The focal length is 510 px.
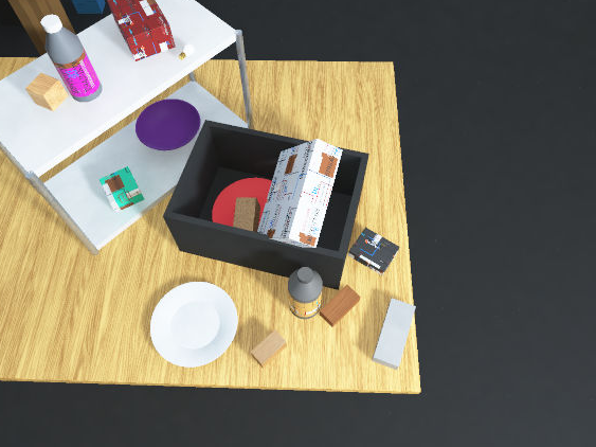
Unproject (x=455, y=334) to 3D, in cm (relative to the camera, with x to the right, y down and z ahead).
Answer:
(61.1, 42.8, 200.7)

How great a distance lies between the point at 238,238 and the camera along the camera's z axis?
3.447 ft

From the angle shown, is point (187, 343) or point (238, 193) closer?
point (187, 343)

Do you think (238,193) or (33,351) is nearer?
(33,351)

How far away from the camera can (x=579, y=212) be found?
2254mm

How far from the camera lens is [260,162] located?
1240mm

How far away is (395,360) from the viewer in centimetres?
105.2

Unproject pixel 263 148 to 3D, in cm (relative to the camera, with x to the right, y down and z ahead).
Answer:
(-8.1, -17.3, 118.6)

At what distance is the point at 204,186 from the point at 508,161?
1.671 metres

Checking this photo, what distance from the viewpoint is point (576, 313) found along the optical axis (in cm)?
204.4

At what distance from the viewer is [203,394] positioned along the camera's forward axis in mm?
1905

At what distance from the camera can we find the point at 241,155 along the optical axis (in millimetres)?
1233

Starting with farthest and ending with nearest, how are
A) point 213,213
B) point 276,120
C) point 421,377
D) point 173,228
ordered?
point 421,377, point 276,120, point 213,213, point 173,228

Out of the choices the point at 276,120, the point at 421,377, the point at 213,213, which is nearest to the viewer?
the point at 213,213

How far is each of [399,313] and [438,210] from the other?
4.121 ft

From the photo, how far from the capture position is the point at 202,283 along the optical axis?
1.146 metres

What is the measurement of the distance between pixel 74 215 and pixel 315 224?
2.052ft

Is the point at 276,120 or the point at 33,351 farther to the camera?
the point at 276,120

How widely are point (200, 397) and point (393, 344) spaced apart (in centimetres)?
107.5

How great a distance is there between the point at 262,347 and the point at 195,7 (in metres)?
0.740

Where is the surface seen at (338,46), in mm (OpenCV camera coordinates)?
(215, -948, 2731)

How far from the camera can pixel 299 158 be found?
1.023 m

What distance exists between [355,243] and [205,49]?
53.1cm
